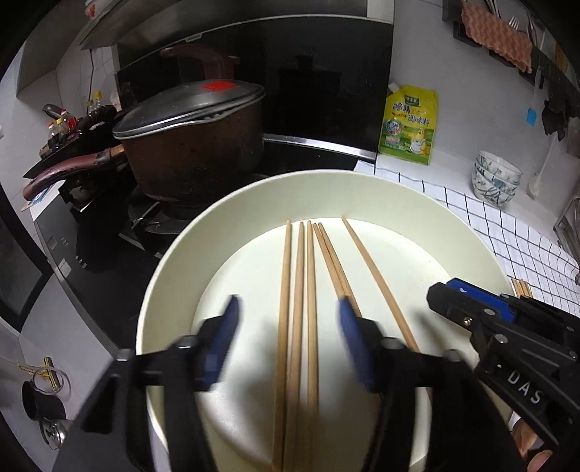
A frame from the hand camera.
How far into the scene is the black gas stove seen at (144,221), counting from the camera? Answer: 210 millimetres
How far into the scene is the dark range hood seen at (253,73), counting from the camera? Answer: 373 millimetres
How far into the scene is the spot at (354,146), counting from the camera? Answer: 425 millimetres
How far into the scene is the spot at (261,414), counting from the camera? Answer: 120 millimetres
